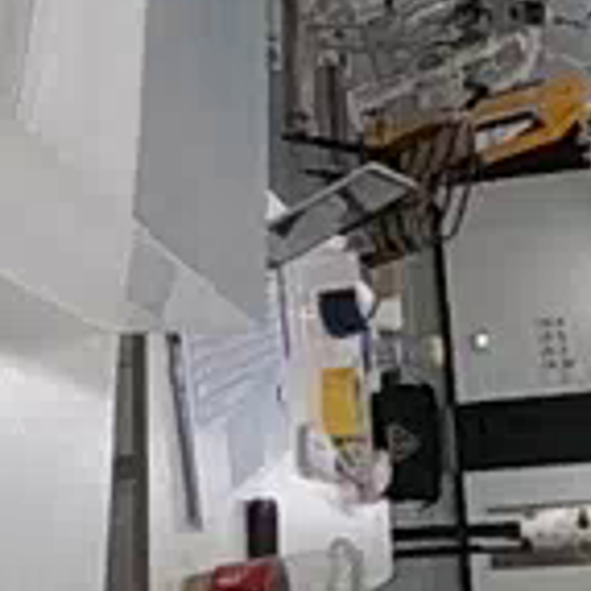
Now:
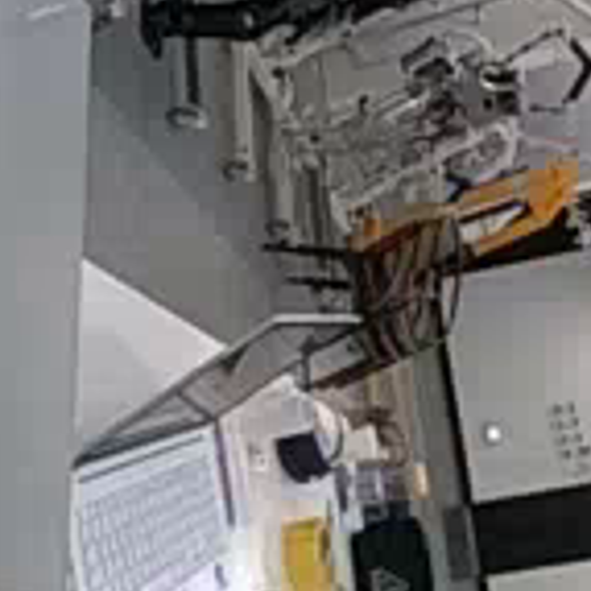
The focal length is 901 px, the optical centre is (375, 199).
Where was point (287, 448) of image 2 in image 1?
[328, 303]
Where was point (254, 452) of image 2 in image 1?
[304, 301]
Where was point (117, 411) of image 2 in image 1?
hidden
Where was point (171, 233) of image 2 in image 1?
hidden
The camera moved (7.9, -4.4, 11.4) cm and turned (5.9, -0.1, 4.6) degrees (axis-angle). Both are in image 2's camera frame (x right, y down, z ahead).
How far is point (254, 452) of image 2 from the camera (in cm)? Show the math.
Same point in image 1: (304, 301)
Lens distortion: small
Corrected for the turn = (304, 301) rotated by (-5.9, 0.1, -4.6) degrees = (317, 402)
Parallax in x = 317 - 254 = 63 px
Pixels from centre = 317 - 375 = -58 px
Depth = (focal length * move right - pixels from centre * move ahead) / parallax = (901 * 7.9 - (-58) * 11.4) / 63 = (7117.9 - (-661.2)) / 63 = 7779.1 / 63 = 123.5 cm
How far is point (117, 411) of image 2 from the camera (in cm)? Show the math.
Same point in image 1: hidden, so can't triangulate
Depth ~ 86.3 cm
